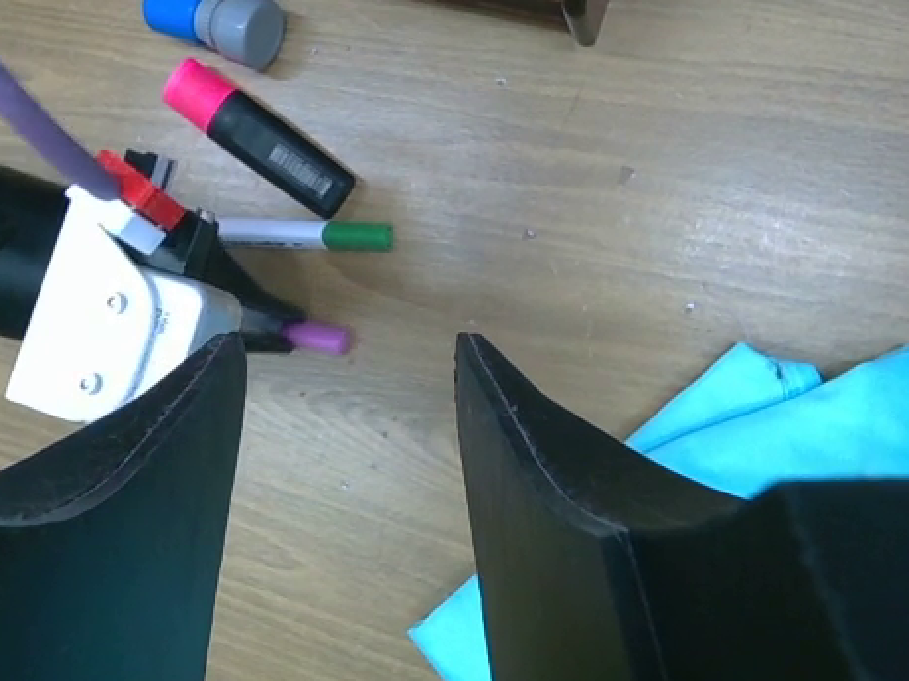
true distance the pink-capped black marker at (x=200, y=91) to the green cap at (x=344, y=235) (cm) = 10.0
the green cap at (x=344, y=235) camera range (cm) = 34.8
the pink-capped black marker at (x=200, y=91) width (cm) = 2.7
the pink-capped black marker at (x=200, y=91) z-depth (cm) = 36.8
